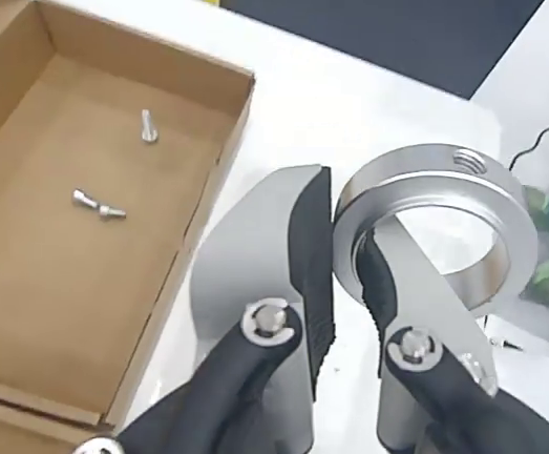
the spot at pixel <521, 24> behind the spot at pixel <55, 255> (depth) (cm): 68
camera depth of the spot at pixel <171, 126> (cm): 51
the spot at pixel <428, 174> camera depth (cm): 12
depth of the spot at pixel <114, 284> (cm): 44
